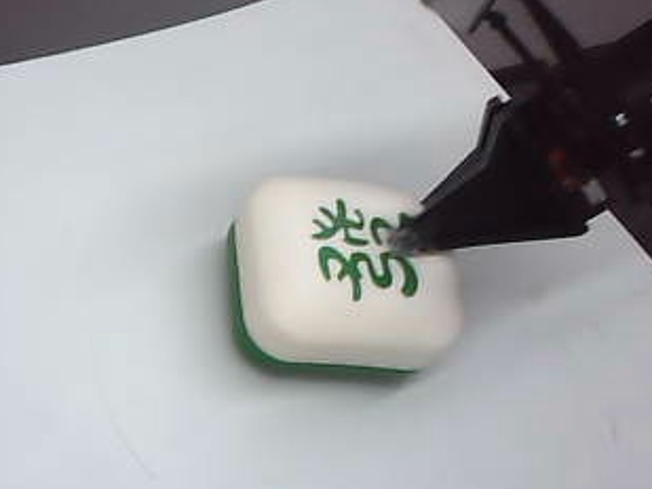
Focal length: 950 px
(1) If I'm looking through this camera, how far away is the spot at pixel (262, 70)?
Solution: I'd estimate 59.2 centimetres.
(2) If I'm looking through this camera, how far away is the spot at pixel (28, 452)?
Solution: I'd estimate 38.3 centimetres.
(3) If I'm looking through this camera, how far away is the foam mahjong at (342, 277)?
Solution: I'd estimate 43.1 centimetres.
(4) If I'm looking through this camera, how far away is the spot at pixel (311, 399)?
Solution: I'd estimate 45.9 centimetres.
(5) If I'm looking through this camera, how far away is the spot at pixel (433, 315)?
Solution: I'd estimate 44.8 centimetres.
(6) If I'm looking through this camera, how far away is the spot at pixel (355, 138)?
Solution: I'd estimate 59.1 centimetres.
